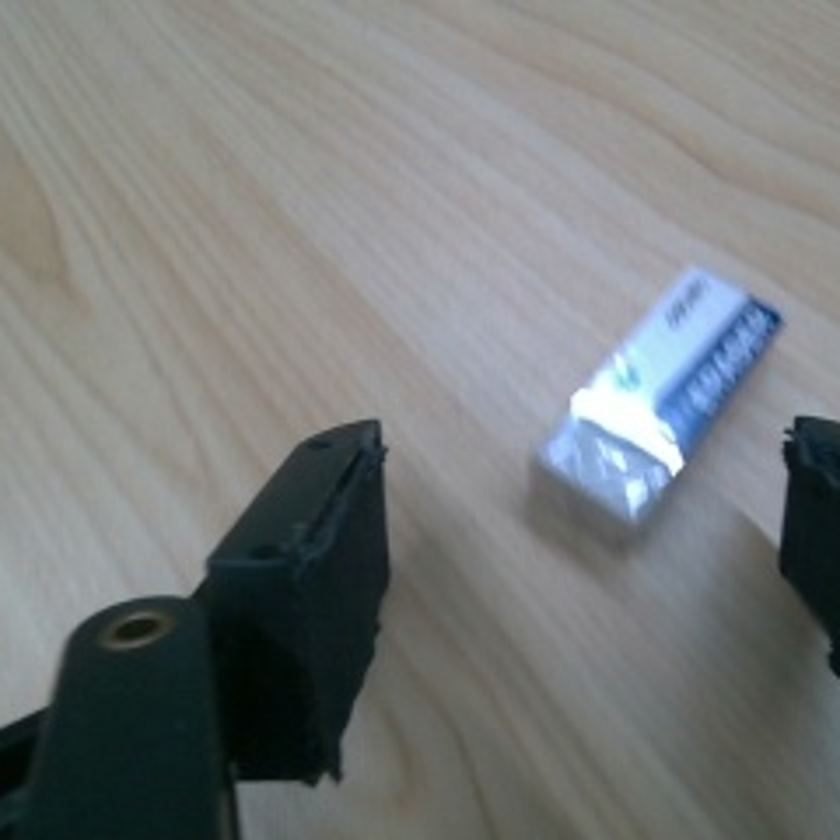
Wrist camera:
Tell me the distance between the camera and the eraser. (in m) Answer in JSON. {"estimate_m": 0.104}
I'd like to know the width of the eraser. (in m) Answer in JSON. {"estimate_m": 0.018}
